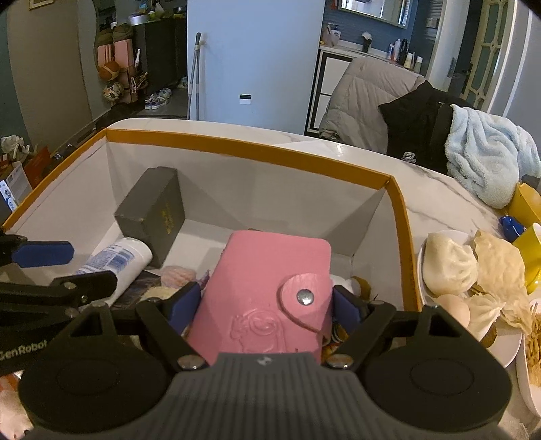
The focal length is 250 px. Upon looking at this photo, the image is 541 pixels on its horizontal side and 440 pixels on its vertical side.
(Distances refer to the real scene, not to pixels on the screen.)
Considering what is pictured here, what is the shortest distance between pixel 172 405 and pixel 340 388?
3.6 centimetres

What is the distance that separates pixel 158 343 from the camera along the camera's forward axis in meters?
0.063

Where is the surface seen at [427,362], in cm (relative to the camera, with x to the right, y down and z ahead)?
(4.0, 3.4, 5.1)

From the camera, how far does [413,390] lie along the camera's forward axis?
43mm

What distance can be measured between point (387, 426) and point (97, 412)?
0.191 feet

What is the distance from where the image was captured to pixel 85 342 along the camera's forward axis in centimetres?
5.3

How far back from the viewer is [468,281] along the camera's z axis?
21.7cm

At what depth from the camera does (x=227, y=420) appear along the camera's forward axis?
1.49 inches

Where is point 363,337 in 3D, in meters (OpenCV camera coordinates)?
(0.027, 0.032, 0.069)

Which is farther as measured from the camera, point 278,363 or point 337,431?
point 278,363

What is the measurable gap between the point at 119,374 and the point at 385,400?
0.061 metres

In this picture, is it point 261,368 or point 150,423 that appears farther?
point 261,368

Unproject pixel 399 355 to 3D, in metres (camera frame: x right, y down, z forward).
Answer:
(0.033, 0.033, 0.056)

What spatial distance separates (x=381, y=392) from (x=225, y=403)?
3.4cm

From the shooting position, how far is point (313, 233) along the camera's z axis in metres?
0.270

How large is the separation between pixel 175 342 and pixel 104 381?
1.03 inches

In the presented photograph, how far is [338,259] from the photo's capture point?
10.89 inches

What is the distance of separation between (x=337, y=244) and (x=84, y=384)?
26.3 centimetres

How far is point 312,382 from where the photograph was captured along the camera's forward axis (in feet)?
0.162

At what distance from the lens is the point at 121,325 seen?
0.076 metres
